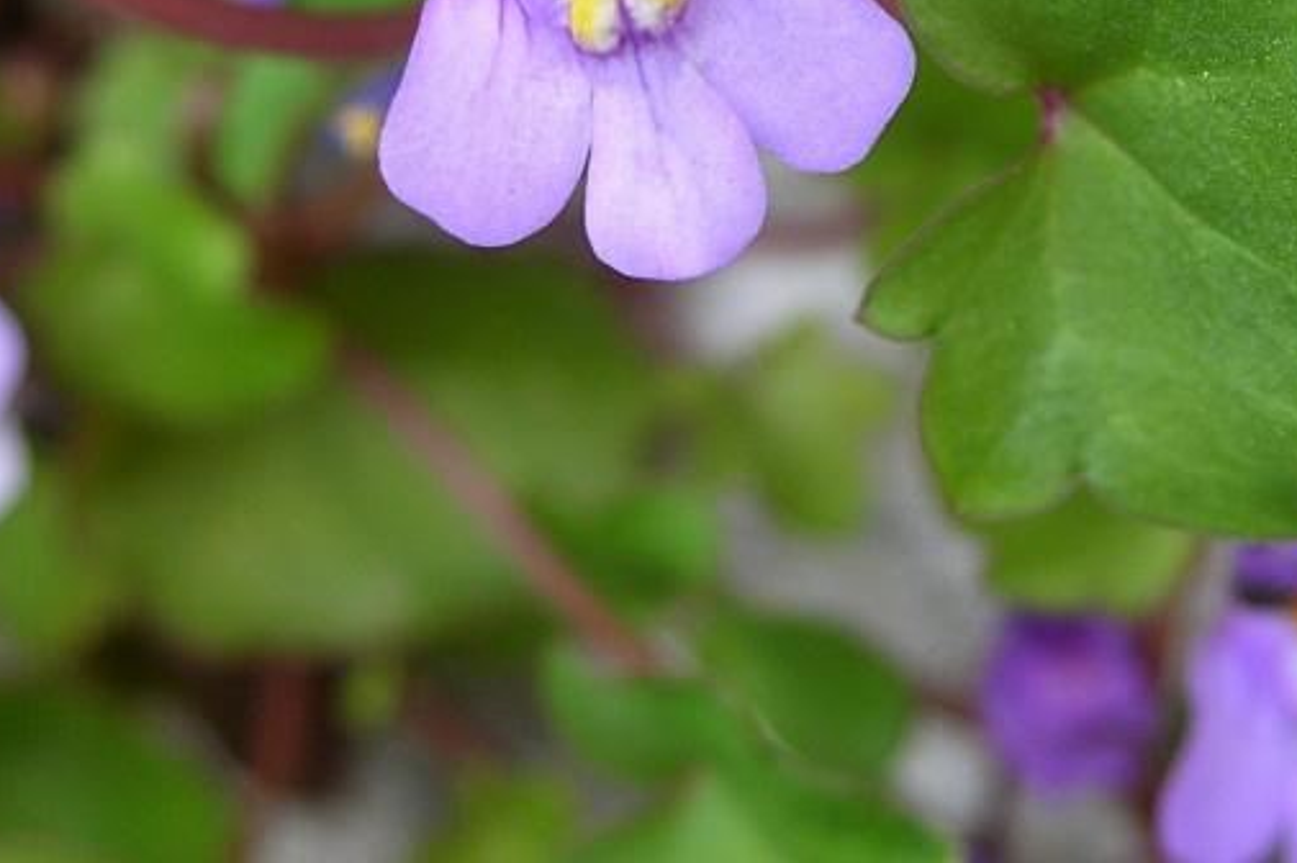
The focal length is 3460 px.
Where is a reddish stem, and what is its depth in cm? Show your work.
Position in the image: (499, 514)
Edges: (342, 348), (643, 674)
Span in the image = sqrt((643 - 342)^2 + (674 - 348)^2) = 444 px
True span: about 1.3 cm
Distance = focal length * true span / span in the image = 3460 * 1.3 / 444 = 10.1 cm
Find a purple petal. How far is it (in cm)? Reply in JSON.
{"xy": [486, 106], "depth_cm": 7.5}
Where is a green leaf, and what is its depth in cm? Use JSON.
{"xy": [1190, 209], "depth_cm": 7.6}
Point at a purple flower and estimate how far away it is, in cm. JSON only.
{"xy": [627, 37], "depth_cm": 7.7}
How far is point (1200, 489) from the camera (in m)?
0.08
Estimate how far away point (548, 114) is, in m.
0.08
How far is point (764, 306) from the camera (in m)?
0.12
